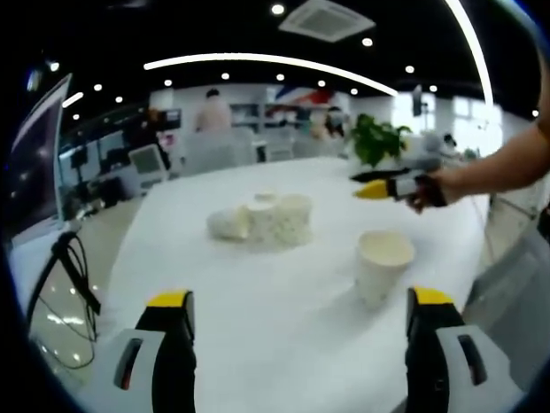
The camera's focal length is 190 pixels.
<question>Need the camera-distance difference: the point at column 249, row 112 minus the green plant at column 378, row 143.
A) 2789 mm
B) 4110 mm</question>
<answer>B) 4110 mm</answer>
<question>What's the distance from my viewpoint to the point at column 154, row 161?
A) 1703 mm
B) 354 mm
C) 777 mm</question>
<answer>A) 1703 mm</answer>
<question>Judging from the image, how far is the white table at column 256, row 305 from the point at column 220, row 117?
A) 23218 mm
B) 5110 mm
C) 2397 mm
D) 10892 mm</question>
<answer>C) 2397 mm</answer>
